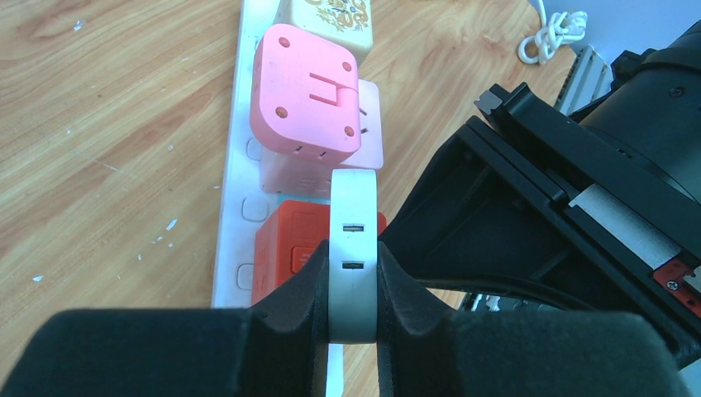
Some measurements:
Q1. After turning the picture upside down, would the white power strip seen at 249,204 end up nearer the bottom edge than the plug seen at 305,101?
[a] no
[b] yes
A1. [a] no

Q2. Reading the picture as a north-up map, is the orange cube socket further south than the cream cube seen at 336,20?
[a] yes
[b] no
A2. [a] yes

